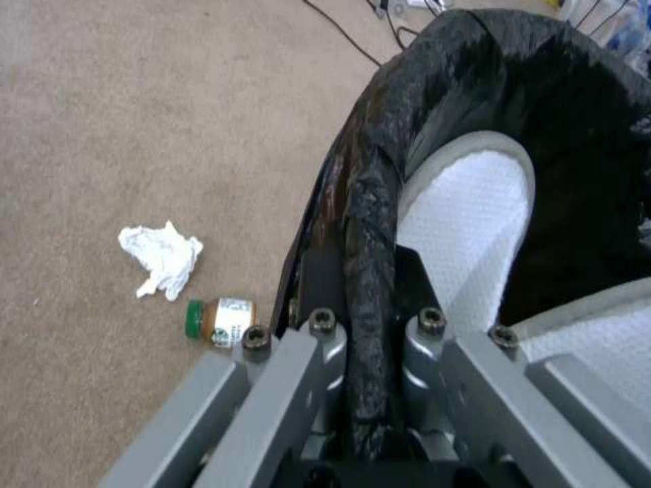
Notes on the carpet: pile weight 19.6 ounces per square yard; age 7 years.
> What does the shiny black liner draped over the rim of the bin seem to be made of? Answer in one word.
Plastic
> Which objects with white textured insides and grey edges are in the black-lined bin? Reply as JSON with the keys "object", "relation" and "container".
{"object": "slippers", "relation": "in", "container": "black-lined bin"}
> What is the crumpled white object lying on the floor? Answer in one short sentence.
It is a crumpled tissue or paper towel.
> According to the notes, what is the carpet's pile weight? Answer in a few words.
19.6 ounces per square yard
> What's the z-distance of the surface at x=329, y=20 from the camera, in m? A rough figure will do.
Approximately 1.14 metres
